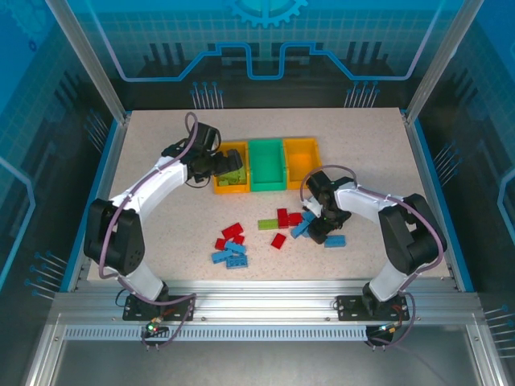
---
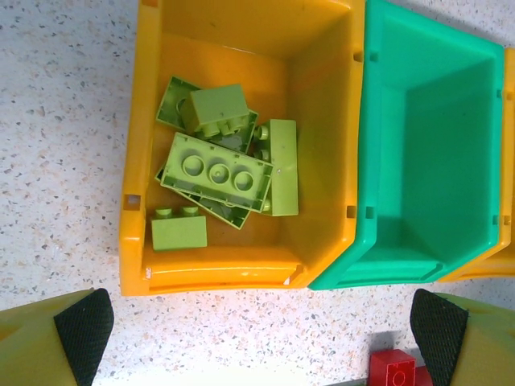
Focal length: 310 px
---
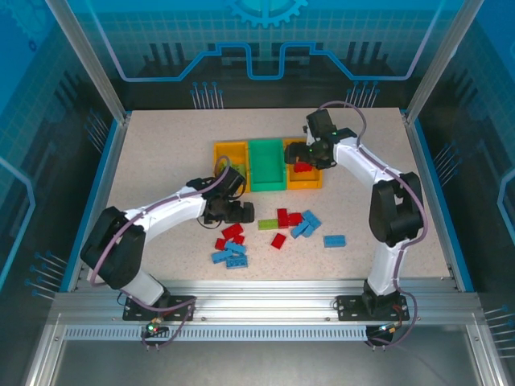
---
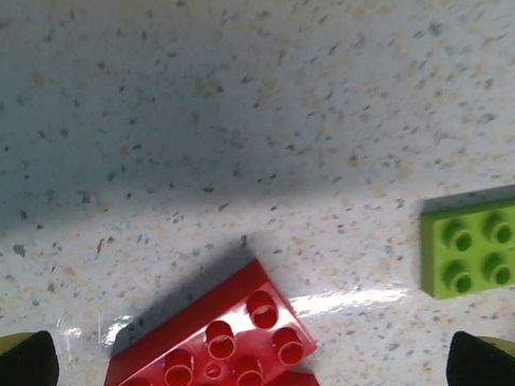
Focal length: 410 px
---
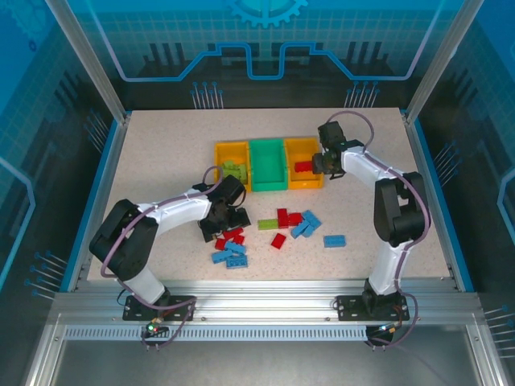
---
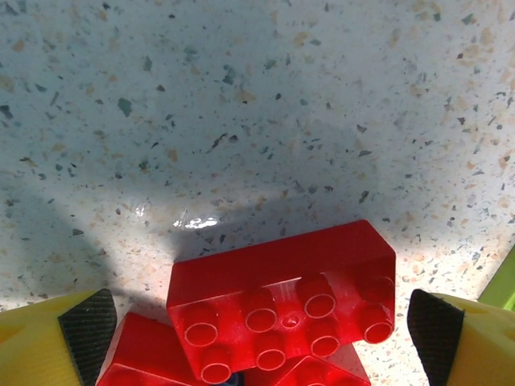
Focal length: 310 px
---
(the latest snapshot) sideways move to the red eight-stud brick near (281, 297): right: 6 mm
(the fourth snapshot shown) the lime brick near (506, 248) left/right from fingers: right: 94 mm
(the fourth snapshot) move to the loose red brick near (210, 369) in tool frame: left: 13 mm, down: 34 mm, forward: 25 mm
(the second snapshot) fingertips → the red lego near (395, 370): 238 mm
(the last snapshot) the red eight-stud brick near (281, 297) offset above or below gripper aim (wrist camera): up: 8 mm
